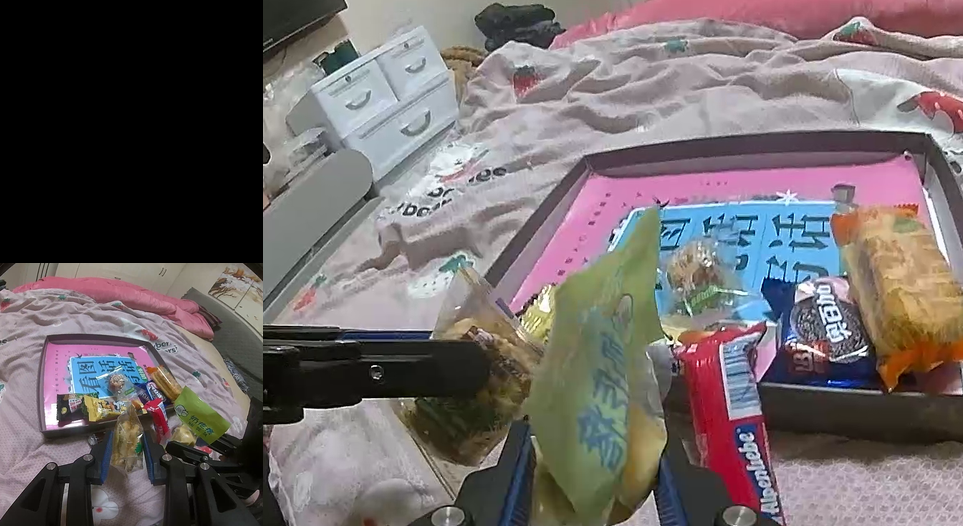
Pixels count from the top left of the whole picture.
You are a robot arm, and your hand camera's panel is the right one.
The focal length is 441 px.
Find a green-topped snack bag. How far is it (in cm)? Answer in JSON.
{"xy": [601, 385], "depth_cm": 10.3}
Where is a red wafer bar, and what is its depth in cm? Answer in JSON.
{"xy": [734, 428], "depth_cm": 14.1}
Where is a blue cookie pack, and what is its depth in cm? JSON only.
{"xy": [823, 332], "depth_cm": 17.3}
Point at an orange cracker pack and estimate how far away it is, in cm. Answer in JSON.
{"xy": [913, 292], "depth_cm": 13.5}
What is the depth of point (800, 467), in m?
0.164
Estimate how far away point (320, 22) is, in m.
1.179
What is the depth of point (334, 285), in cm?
47.6
